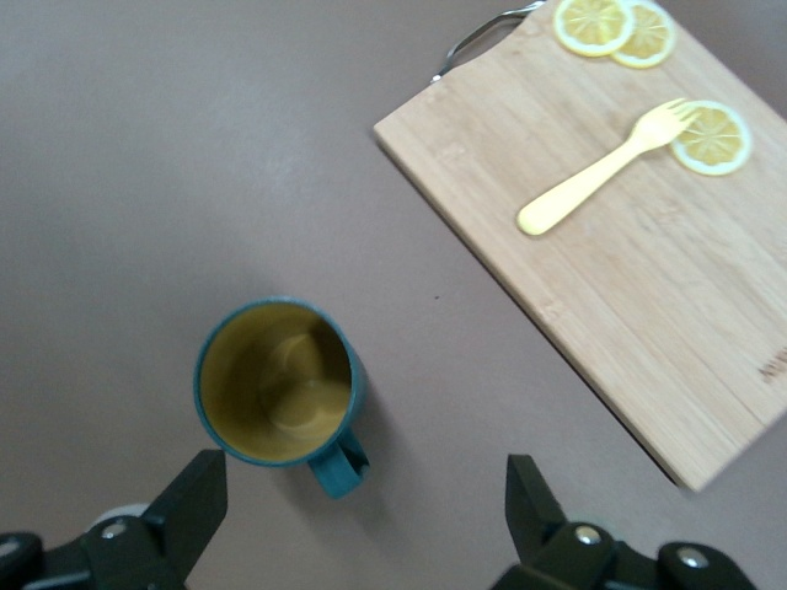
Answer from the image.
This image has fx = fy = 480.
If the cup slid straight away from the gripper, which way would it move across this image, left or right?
left
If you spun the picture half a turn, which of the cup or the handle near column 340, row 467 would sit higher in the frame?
the handle
